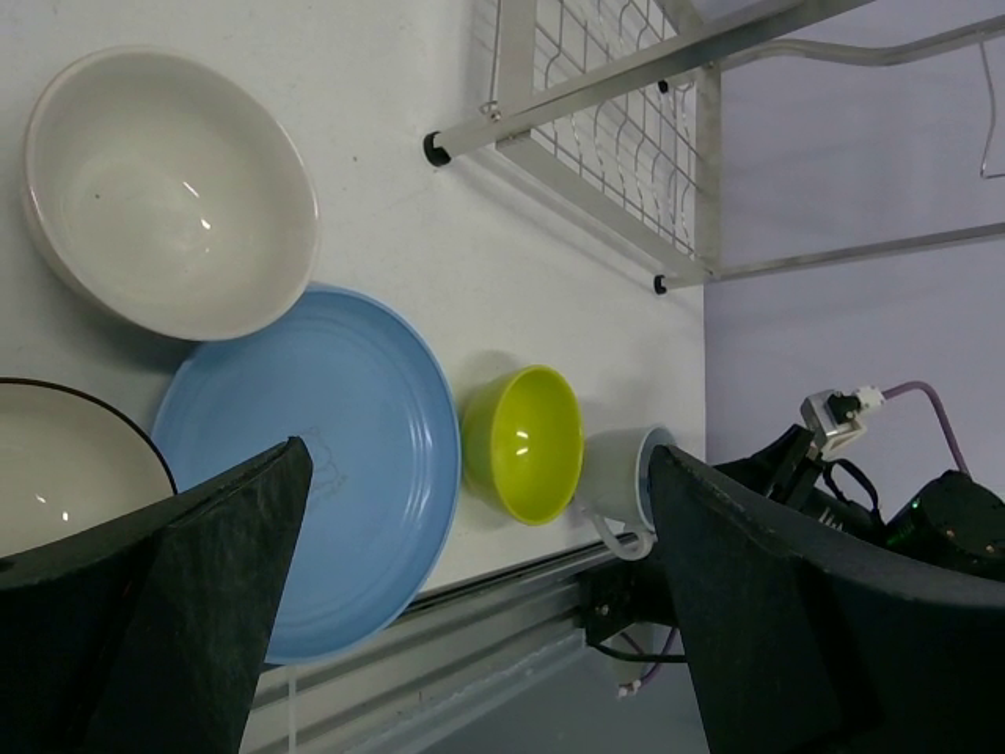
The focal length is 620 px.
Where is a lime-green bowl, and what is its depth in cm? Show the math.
Pixel: (522, 424)
Edges: (522, 369), (522, 522)
Size in the image = 522 - 369 = 153 px
Physical size ≈ 10.7 cm
Distance = focal length * physical size / size in the image = 620 * 10.7 / 153 = 43.4 cm
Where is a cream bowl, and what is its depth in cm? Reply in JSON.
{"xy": [173, 203], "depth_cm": 29.9}
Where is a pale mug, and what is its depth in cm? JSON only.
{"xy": [613, 490], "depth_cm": 48.4}
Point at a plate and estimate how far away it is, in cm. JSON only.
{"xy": [339, 376], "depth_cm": 36.7}
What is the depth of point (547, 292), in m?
0.55
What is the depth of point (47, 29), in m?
0.26
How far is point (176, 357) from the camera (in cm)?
29.9
